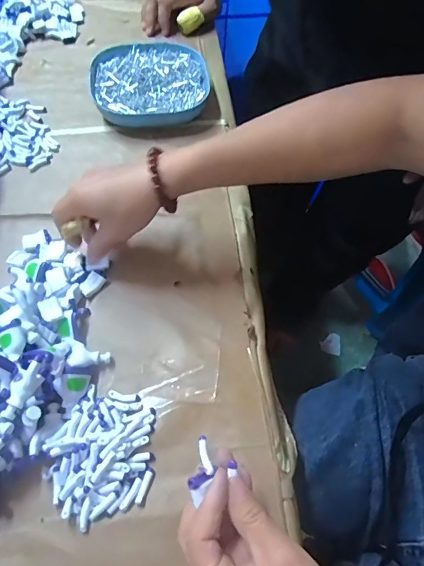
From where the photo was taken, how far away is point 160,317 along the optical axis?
36.5 centimetres

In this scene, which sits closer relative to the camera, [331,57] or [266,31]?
[331,57]

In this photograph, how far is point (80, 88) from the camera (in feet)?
1.760

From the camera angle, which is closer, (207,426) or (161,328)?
(207,426)

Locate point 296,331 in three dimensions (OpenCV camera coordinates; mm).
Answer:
(246, 142, 1158)

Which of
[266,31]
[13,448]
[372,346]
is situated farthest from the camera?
[372,346]

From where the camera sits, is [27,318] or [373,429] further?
[373,429]

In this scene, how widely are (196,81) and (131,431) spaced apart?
0.434 meters

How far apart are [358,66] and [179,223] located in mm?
375

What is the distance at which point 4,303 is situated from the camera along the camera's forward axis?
0.346 m

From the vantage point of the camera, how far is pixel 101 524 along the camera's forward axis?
281 mm

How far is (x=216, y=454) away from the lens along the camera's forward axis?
10.94 inches

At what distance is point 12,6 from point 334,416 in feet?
2.396

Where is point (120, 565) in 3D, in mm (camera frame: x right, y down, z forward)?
(-63, 194, 271)

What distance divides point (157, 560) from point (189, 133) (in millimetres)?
440

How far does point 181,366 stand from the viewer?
340mm

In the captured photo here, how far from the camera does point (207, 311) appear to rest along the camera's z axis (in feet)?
1.209

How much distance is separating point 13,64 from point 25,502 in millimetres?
559

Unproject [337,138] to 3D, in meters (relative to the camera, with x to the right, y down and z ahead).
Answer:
(0.093, -0.107, 0.294)

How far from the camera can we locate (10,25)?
1.941ft

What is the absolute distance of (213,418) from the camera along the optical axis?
31.9 centimetres

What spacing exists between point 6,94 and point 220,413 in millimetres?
501

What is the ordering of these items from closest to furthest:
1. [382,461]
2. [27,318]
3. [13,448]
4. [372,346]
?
[13,448] → [27,318] → [382,461] → [372,346]
